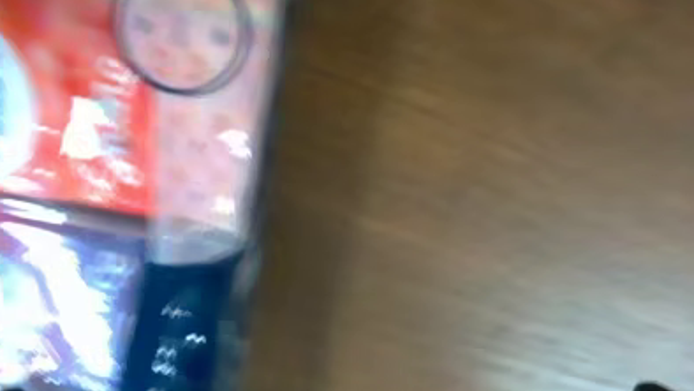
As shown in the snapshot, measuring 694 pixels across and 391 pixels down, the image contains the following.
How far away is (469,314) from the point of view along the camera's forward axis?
0.21 metres

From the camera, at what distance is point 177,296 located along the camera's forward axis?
5.59 inches

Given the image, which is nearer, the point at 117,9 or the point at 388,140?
the point at 117,9

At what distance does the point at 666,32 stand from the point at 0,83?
0.580 ft

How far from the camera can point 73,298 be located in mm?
140

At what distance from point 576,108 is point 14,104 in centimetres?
15.4

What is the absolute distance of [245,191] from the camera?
0.14 metres

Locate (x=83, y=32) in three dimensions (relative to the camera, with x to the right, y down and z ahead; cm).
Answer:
(-5.4, -3.4, 11.8)

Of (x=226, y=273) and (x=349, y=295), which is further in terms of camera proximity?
(x=349, y=295)

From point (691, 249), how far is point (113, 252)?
185mm

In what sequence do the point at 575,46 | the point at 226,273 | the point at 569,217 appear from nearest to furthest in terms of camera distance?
the point at 226,273, the point at 575,46, the point at 569,217

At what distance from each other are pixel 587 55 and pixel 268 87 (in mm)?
101

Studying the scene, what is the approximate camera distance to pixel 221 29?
0.392 feet

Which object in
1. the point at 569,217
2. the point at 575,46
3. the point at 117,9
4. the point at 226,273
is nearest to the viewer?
the point at 117,9

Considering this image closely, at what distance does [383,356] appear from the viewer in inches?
8.48

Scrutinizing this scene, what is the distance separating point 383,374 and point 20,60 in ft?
0.53

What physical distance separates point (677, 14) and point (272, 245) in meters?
0.14

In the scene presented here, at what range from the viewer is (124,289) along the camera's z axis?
0.14 meters

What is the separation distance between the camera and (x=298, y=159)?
0.613ft

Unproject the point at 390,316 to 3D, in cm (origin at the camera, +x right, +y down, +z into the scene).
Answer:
(1.6, 4.4, 20.9)

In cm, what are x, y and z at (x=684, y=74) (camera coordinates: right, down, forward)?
(10.2, -3.6, 17.4)

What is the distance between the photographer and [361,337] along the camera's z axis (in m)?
0.21

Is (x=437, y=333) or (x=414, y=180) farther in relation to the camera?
(x=437, y=333)
